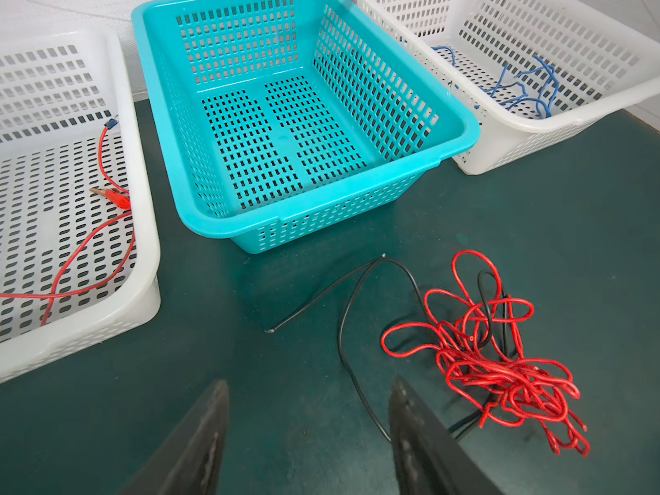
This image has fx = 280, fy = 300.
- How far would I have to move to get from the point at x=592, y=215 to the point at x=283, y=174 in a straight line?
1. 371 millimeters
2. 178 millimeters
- 1. 371 millimeters
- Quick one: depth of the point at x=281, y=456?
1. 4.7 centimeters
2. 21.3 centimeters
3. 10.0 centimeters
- 2. 21.3 centimeters
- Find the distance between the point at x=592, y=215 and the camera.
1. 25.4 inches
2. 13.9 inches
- 2. 13.9 inches
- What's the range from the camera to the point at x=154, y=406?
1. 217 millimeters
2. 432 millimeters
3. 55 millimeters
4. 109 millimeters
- 1. 217 millimeters
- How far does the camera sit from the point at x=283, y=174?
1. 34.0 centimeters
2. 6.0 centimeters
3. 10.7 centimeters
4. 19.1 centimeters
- 1. 34.0 centimeters
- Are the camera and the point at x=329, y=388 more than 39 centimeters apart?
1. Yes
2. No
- 2. No
